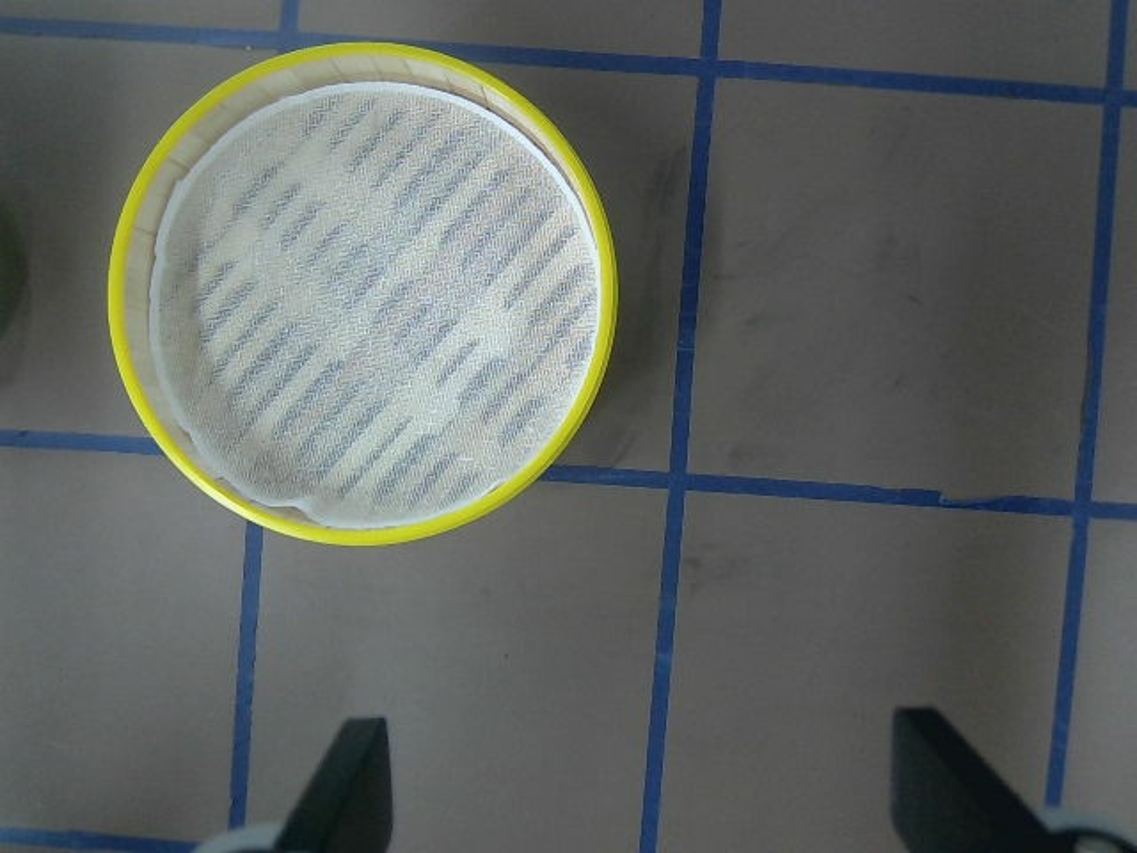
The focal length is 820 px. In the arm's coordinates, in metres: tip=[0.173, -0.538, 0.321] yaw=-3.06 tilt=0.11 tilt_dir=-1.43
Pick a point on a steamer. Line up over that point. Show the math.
Steamer: pixel (604, 340)
Going straight down, the gripper lands at: (599, 535)
Error right in the picture ≈ 0.001 m
Error up in the picture ≈ 0.101 m
Picture right, in the arm's axes = (cos(yaw), sin(yaw)) = (cos(-3.06), sin(-3.06)) = (-0.997, -0.082)
Picture up, in the arm's axes = (-sin(yaw), cos(yaw)) = (0.082, -0.997)
Move = error right × picture right + error up × picture up = 0.001 × (-0.997, -0.082) + 0.101 × (0.082, -0.997) = (0.007, -0.101) m
Goal = tip + move = (0.173, -0.538) + (0.007, -0.101) = (0.180, -0.639) m
Length of the move = √(0.007² + (-0.101)²) = 0.101 m
Lined up to begin with (within 0.02 m)? 0.101 ≥ 0.02, so no
